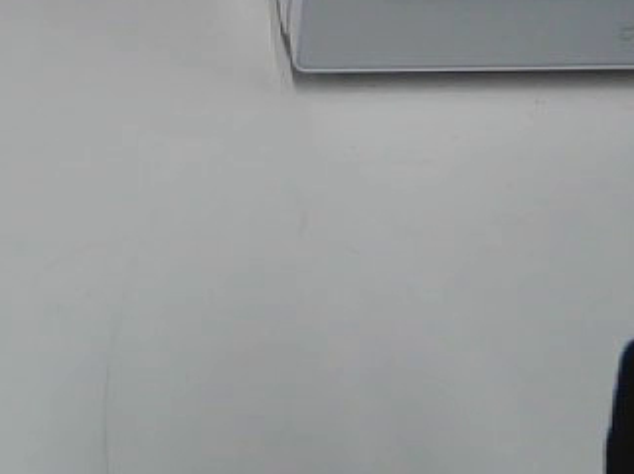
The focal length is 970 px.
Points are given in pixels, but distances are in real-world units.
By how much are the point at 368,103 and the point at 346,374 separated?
182 mm

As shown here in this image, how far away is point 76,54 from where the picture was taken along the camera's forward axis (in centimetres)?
56.0

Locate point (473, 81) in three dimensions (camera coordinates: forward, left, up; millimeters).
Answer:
(568, -89, 89)

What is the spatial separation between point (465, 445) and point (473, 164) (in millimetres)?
168

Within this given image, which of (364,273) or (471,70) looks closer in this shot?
(364,273)

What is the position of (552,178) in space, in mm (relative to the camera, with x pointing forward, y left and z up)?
(521, -121, 30)

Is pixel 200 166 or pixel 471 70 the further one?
pixel 471 70

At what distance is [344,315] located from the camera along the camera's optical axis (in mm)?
450

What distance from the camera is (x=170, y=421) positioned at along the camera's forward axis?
0.405m

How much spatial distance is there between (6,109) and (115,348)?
17.4cm

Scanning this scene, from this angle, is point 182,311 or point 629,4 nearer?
point 182,311

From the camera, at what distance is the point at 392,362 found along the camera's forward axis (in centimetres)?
43.5

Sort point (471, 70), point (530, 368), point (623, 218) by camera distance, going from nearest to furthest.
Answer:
point (530, 368), point (623, 218), point (471, 70)

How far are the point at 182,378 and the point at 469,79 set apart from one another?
0.257m

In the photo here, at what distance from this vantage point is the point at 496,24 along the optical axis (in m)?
0.535

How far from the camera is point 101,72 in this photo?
0.551m

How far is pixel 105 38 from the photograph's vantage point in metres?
0.572

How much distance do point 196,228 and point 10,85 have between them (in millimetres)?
150

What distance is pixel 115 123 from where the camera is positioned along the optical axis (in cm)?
52.3

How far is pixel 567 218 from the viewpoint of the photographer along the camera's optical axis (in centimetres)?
50.2

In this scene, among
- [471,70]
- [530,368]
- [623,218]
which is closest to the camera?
[530,368]

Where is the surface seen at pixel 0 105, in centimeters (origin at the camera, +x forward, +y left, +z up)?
(52.5, 17.4, 7.3)

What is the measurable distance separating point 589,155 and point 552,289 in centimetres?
10.0
